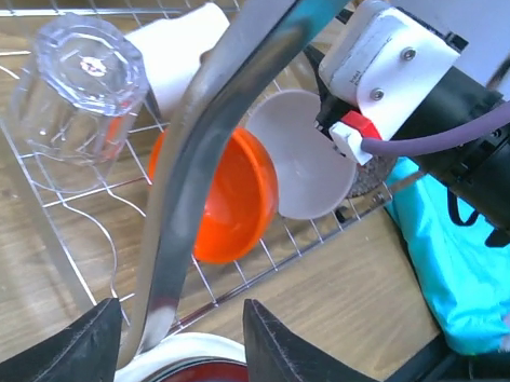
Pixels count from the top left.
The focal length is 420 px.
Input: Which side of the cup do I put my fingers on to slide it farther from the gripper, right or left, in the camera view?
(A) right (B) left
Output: (A)
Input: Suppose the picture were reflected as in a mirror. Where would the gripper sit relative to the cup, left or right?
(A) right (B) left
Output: (B)
